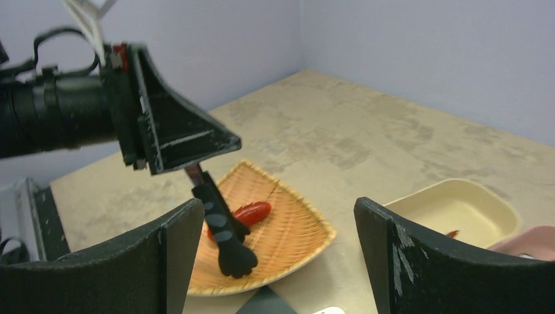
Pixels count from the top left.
Query: what is distance between the spot at <197, 14> and the spot at <349, 71>
a. 191mm
b. 91mm
c. 401mm
d. 44mm
Result: c
Query: For the spot at <483, 122> and the spot at <349, 71>, which is farther from the camera?
a. the spot at <483, 122>
b. the spot at <349, 71>
Result: b
Query: How much distance lies between the spot at <400, 67> and the spot at <483, 122>, point to point?
a. 299mm
b. 209mm
Result: b
